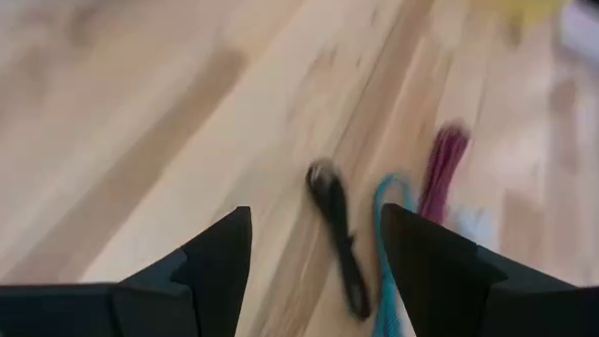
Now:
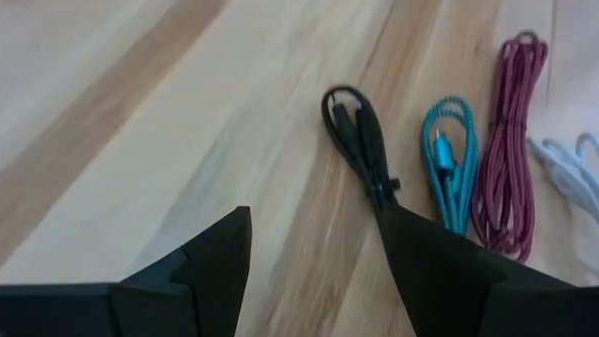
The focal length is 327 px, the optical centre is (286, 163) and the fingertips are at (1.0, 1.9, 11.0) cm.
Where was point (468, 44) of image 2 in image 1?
[416, 126]
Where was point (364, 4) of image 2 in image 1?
[341, 90]
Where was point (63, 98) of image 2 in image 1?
[118, 151]
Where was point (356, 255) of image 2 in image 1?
[322, 286]
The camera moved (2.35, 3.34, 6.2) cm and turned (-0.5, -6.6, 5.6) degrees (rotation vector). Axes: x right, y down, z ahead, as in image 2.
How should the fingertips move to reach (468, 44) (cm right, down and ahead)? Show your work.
In image 1: (416, 126)
Lens distortion: small
Corrected for the turn = (416, 126) rotated by (0.5, 6.6, -5.6) degrees = (457, 106)
Shift in y = 106 − 44 = 62 px
Pixels from centre = 106 − 163 = -57 px
Depth = (focal length × move down − pixels from centre × move ahead) / shift = (327 × 3.34 − (-57) × 6.2) / 62 = (1092.18 − (-353.4)) / 62 = 1445.58 / 62 = 23.3 cm
Right of the camera ≈ 13.2 cm
Down from the camera ≈ -8.5 cm
Offset = (right, down, depth) − fingertips = (13.2, -8.5, 23.3) − (1.0, 1.9, 11.0) = (12.2, -10.4, 12.3) cm
If I closed now, would that point be between the fingertips? no
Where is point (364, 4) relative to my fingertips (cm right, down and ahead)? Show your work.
In image 1: (341, 90)
Lens distortion: small
Corrected for the turn = (341, 90) rotated by (0.5, 6.6, -5.6) degrees = (373, 78)
Shift in y = 78 − 4 = 74 px
Pixels from centre = 78 − 163 = -85 px
Depth = (focal length × move down − pixels from centre × move ahead) / shift = (327 × 3.34 − (-85) × 6.2) / 74 = (1092.18 − (-527)) / 74 = 1619.18 / 74 = 21.9 cm
Right of the camera = (x − centre x) × depth / focal length = (364 − 286) × 21.9 / 327 = 5.2 cm
Down from the camera = (y − centre y) × depth / focal length = (4 − 163) × 21.9 / 327 = -10.6 cm
Offset = (right, down, depth) − fingertips = (5.2, -10.6, 21.9) − (1.0, 1.9, 11.0) = (4.2, -12.5, 10.9) cm
If I closed now, would that point be between the fingertips? no
